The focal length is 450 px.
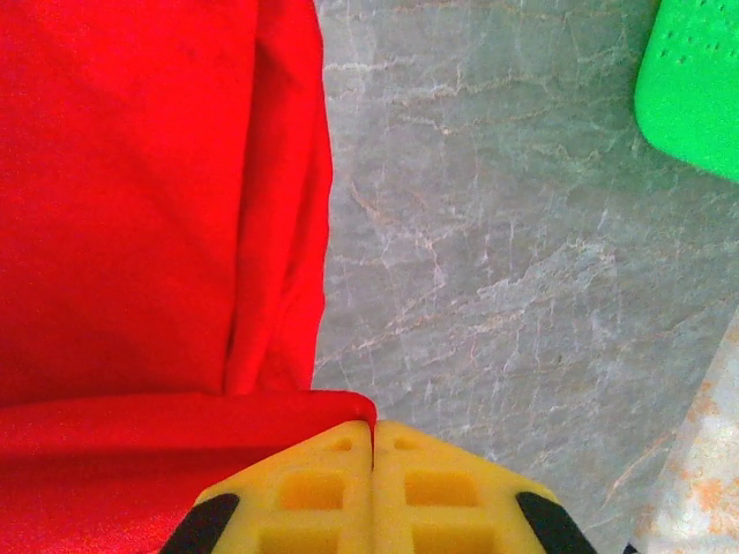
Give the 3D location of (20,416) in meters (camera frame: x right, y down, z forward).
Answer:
(-0.118, 0.048, 0.149)

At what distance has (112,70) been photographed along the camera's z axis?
0.431 ft

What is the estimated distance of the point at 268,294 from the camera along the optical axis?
0.172m

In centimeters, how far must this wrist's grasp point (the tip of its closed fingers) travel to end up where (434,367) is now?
15.4

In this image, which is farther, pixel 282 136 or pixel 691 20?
pixel 691 20

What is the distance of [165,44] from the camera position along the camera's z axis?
135mm

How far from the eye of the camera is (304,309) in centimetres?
18.6

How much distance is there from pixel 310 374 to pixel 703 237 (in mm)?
269

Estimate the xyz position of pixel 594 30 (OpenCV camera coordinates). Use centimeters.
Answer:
(10.1, -11.1, 20.5)

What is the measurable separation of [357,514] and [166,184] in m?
0.127

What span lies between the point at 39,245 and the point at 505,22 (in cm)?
19.3

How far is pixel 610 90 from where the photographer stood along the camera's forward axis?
0.723ft

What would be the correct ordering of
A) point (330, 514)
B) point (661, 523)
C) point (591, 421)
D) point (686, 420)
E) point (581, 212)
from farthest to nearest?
point (661, 523), point (686, 420), point (591, 421), point (581, 212), point (330, 514)

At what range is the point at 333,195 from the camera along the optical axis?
0.611 feet

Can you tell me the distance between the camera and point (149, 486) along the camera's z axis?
6.32 inches

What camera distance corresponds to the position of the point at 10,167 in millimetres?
133

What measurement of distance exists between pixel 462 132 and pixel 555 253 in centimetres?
9.3

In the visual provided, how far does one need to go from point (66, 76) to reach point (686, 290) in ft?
1.171

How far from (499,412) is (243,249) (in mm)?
192

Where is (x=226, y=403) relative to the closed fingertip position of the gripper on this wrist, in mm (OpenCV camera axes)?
(-54, 13, 72)

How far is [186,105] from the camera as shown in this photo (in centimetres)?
14.3

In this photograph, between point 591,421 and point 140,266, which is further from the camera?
point 591,421

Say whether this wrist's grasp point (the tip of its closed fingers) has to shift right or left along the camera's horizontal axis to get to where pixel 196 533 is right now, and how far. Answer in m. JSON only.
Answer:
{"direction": "left", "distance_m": 0.023}

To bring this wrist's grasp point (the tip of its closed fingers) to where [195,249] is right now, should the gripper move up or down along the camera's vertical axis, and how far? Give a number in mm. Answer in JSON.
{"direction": "up", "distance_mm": 44}

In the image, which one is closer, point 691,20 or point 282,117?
point 282,117

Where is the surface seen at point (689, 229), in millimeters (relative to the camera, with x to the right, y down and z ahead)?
(200, -28, 283)

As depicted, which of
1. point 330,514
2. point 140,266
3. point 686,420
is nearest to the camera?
point 330,514
